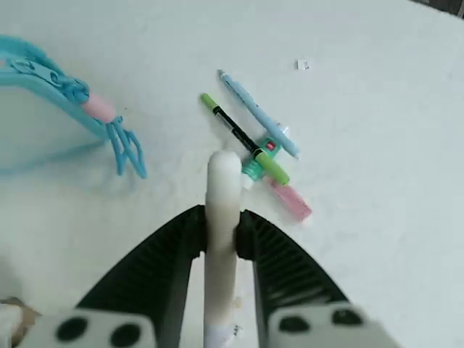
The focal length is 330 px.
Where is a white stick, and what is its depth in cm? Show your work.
Position in the image: (221, 254)
Endpoints: (207, 249), (235, 249)
Apparent size = 235 - 207 = 28 px
True size ≈ 1.2 cm
Distance from the camera = focal length × true size / apparent size = 330 × 1.2 / 28 = 14.1 cm
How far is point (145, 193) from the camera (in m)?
0.347
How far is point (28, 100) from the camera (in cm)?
37.5
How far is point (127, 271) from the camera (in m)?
0.097
